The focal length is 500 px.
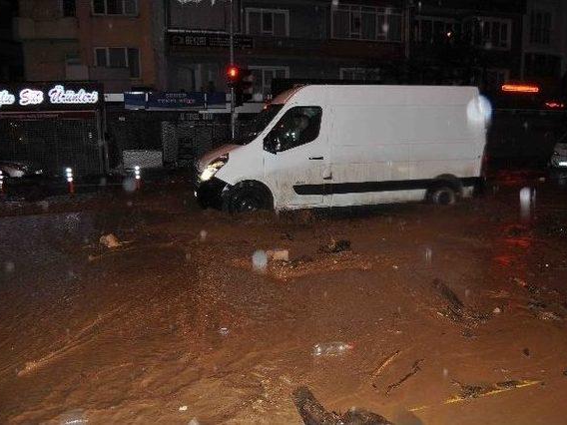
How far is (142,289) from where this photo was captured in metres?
6.33

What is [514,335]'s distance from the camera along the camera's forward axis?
5.01 meters

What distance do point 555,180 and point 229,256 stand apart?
1459 cm

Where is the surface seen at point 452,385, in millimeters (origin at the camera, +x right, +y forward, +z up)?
(1408, 4170, -1441)

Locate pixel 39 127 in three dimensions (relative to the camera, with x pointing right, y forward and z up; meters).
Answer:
(-10.16, 21.02, 3.55)

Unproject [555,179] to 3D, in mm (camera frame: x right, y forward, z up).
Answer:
(9757, 17935, 1200)

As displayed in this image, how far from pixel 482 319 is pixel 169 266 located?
4.22 metres

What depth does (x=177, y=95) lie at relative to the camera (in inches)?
914

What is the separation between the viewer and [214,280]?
6576 mm

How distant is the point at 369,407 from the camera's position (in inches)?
152

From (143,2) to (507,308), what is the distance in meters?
25.6

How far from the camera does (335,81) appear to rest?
734 inches

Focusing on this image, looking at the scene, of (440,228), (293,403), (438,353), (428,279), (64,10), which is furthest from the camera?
(64,10)

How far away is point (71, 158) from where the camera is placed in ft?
70.3

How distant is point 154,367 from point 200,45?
2373cm

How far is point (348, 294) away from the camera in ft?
19.8

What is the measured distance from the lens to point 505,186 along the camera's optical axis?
15946mm

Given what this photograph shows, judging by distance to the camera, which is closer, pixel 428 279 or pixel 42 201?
pixel 428 279

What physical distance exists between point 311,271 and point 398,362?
241 centimetres

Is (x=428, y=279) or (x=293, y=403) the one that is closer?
(x=293, y=403)

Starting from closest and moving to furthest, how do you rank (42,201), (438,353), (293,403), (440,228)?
(293,403)
(438,353)
(440,228)
(42,201)

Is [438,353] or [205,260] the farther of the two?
[205,260]

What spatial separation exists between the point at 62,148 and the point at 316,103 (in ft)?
50.3
